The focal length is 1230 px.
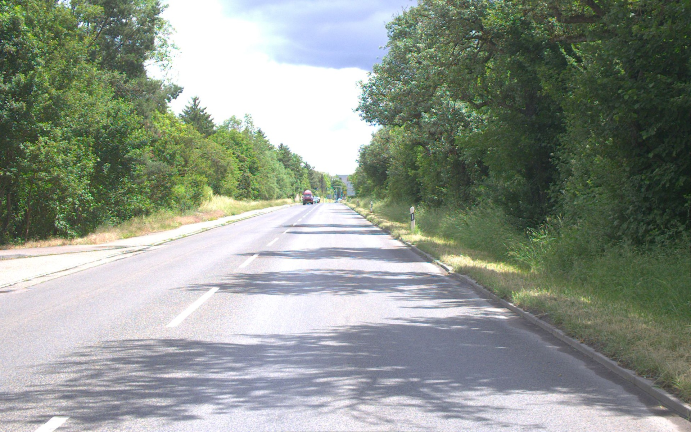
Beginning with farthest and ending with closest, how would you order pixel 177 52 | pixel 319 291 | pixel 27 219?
pixel 177 52 > pixel 27 219 > pixel 319 291

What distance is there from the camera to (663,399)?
9233 millimetres

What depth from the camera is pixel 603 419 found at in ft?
27.6

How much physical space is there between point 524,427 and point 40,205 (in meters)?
41.2

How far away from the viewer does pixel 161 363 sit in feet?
36.9

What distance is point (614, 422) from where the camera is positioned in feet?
27.5

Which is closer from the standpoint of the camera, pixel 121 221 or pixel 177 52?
pixel 121 221

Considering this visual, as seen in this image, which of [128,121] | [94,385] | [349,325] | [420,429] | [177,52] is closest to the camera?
[420,429]

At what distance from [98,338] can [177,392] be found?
4.08 meters

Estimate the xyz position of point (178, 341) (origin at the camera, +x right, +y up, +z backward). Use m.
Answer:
(-1.73, -1.36, -12.97)

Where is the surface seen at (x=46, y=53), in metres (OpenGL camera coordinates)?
(-10.30, 5.46, -42.85)

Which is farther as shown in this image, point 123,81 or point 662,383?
point 123,81

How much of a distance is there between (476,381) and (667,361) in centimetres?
155

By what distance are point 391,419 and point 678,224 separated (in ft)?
45.9

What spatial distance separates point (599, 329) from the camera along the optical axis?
1254 centimetres

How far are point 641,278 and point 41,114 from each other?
28.9 meters

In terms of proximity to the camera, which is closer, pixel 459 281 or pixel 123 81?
pixel 459 281

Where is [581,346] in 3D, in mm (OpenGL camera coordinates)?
(2395, -1346, -12409)

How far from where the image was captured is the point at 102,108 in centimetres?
4572

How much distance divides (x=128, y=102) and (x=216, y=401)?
146ft

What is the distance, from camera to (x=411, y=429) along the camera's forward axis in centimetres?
803

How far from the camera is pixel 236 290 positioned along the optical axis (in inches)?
781

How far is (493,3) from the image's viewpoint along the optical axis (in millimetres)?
29953
